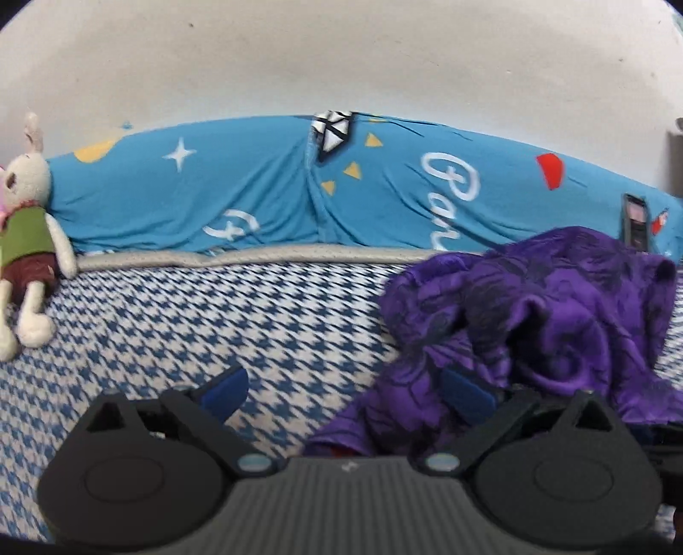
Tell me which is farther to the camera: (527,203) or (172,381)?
(527,203)

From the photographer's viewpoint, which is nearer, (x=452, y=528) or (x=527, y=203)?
(x=452, y=528)

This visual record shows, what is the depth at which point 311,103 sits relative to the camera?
41.4 cm

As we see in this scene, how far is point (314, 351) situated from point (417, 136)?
29.6 cm

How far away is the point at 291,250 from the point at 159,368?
0.210 meters

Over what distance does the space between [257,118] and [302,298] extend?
25.5cm

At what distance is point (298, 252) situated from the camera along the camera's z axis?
38.0cm

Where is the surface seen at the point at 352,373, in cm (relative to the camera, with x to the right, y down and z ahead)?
(0.3, 6.4, 25.0)

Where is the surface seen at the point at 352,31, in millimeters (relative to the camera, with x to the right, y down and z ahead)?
(6, -386, 351)

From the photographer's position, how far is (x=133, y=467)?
51 millimetres

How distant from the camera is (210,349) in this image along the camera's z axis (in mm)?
259

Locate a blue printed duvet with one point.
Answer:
[256, 201]

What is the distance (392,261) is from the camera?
383 mm

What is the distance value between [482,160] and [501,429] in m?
0.397

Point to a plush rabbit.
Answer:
(26, 256)

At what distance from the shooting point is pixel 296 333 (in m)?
0.283

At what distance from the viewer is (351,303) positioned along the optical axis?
31.7 cm

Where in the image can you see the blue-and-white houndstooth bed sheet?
(205, 325)

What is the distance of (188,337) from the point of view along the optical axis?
0.883 ft
